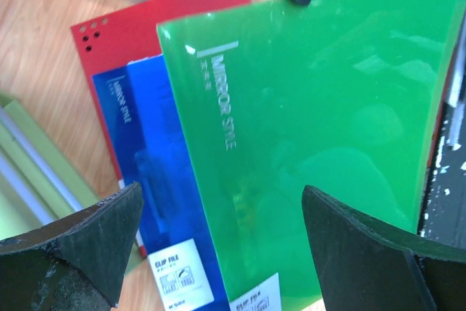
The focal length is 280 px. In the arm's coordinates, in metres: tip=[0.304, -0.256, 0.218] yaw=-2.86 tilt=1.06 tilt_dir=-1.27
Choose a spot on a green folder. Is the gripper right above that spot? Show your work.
Green folder: pixel (307, 83)
Where the gripper would land: (223, 192)
Offset right in the picture ~ 0.049 m
Offset up in the picture ~ 0.063 m
Picture right, in the arm's axes = (cos(yaw), sin(yaw)) = (cos(-2.86), sin(-2.86)) = (-0.961, -0.278)
Picture up, in the arm's axes = (-sin(yaw), cos(yaw)) = (0.278, -0.961)
Move = offset right * picture right + offset up * picture up = 0.049 * (-0.961, -0.278) + 0.063 * (0.278, -0.961) = (-0.030, -0.074) m
New position = tip + move = (0.304, -0.256) + (-0.030, -0.074) = (0.274, -0.330) m
Length of the move = sqrt((-0.030)**2 + (-0.074)**2) = 0.080 m
Lined up (within 0.02 m)? 0.080 >= 0.02, so no
